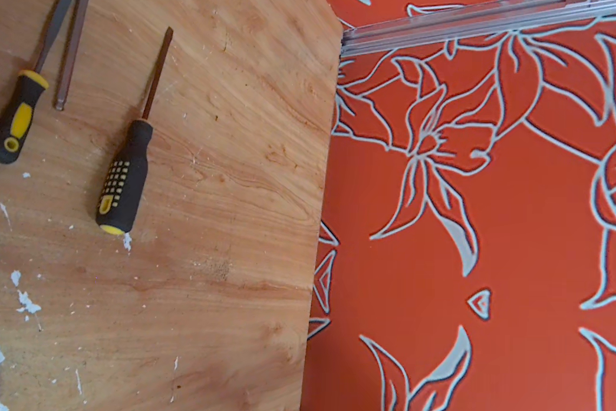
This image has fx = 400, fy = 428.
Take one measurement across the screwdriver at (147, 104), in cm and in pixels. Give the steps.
Real span ≈ 19.5 cm
Edge pixels: (110, 233), (170, 28)
Span in pixels = √((170 - 110)² + (233 - 28)²) = 214 px
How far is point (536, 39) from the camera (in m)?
0.634
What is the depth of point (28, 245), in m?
0.280
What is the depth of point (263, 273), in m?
0.539
